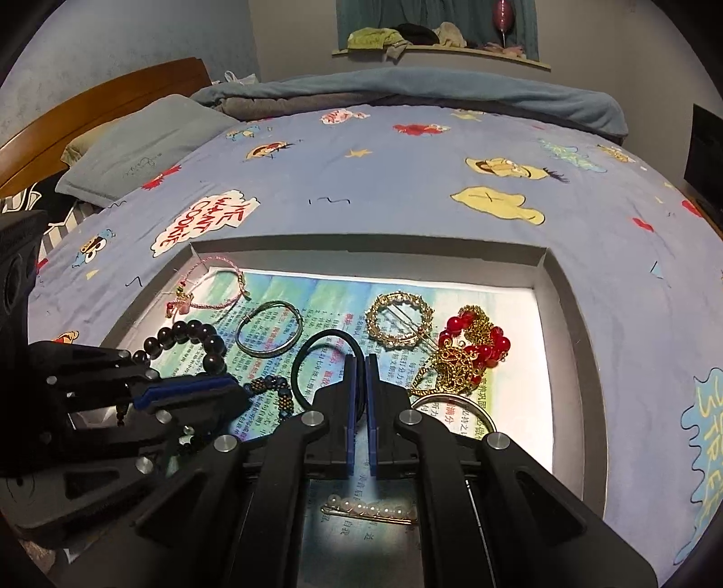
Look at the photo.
**Check whether the distance from the camera to the spot at (316, 454) is below 40 mm. (Y/N)**
N

**Depth to the spot at (574, 242), please. Answer in mm. Reply in plain English.**
Somewhere near 195 mm.

**Judge whether the spot at (313, 283) lies more than 400 mm away from the camera. (Y/N)**
N

**Are the camera and the spot at (424, 143) separated by more than 850 mm? (Y/N)**
N

**The spot at (472, 294) vs the spot at (551, 410): is the first one nearer the camera? (Y/N)**
N

**Distance between the spot at (463, 157) and the spot at (313, 283) please
Answer in mm. Reply in plain English.**
They're about 326 mm apart.

**Is the gap between the camera and the spot at (463, 157) smaller than 200 mm? (Y/N)**
N

